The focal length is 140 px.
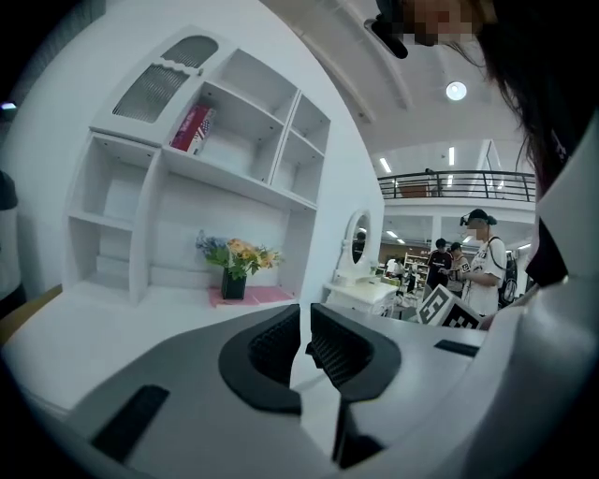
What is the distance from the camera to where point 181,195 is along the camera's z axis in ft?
1.64

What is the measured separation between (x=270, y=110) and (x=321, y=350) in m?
1.11

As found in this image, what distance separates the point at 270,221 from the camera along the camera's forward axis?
2.687ft

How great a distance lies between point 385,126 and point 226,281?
5999mm

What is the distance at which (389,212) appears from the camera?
12.177ft

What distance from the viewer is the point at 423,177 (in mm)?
3389

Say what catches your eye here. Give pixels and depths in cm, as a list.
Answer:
- flower vase [233,277]: 48.8 cm

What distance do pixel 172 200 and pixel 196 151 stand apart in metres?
0.25

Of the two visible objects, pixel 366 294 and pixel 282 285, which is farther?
pixel 366 294

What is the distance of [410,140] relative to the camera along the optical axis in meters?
3.51

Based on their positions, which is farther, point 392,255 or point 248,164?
point 392,255

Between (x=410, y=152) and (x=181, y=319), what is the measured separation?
20.808ft

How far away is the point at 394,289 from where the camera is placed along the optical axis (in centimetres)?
143.1

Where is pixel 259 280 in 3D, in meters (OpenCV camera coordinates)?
(-0.248, 0.249, 0.788)

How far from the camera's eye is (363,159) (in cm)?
159.6

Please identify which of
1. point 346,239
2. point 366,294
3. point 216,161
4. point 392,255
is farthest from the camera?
point 392,255

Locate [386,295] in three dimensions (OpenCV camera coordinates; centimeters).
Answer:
(80.1, 55.1, 118.3)

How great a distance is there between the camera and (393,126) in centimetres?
355.7
